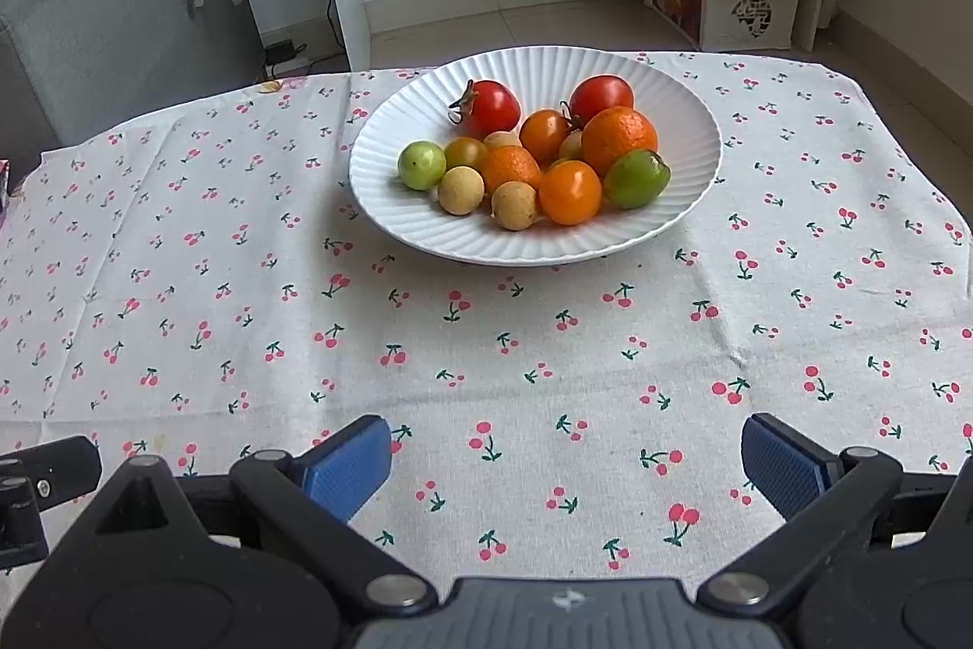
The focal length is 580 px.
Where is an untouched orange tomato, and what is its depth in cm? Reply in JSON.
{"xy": [569, 194], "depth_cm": 28.4}
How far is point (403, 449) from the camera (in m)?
0.240
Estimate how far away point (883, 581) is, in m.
0.053
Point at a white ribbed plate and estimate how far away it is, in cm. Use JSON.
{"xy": [542, 75], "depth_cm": 38.4}
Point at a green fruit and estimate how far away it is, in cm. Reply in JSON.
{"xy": [638, 177], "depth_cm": 28.4}
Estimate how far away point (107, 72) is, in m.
0.490
